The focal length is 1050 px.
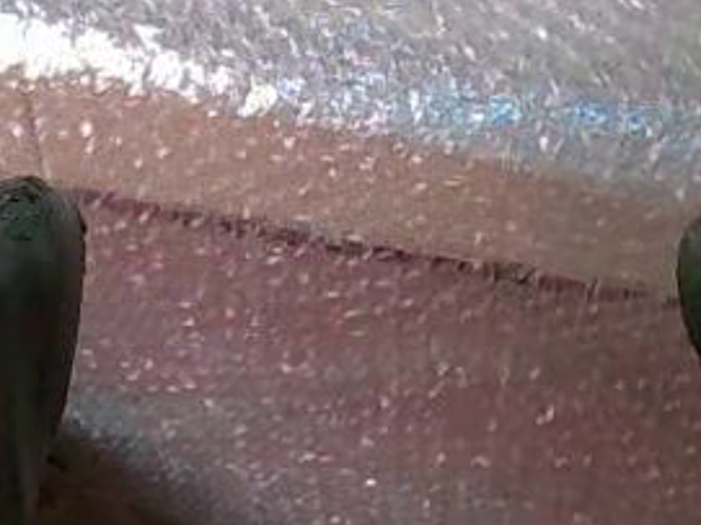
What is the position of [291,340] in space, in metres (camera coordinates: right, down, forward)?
(-0.025, 0.030, 0.415)

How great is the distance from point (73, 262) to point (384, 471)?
387 millimetres

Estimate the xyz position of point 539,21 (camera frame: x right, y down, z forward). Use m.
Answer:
(0.055, -0.071, 0.304)

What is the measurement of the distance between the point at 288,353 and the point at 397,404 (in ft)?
0.158

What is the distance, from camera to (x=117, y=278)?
0.424 metres

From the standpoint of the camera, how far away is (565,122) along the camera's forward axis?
11.42 inches

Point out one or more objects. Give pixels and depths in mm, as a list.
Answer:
- hanging bubble wrap (441, 50): 302 mm

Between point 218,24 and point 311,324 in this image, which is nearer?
point 218,24

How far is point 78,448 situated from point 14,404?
1.659ft

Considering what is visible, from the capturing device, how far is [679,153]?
28.4cm

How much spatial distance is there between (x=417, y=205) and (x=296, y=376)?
143mm

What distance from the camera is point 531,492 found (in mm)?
441

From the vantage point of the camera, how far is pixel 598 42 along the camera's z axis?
11.71 inches

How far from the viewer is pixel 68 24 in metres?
0.327

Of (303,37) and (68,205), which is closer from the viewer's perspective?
(68,205)

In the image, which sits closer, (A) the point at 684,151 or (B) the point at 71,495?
(A) the point at 684,151

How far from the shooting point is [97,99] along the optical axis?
327 mm

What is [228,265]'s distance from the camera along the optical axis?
1.281 feet
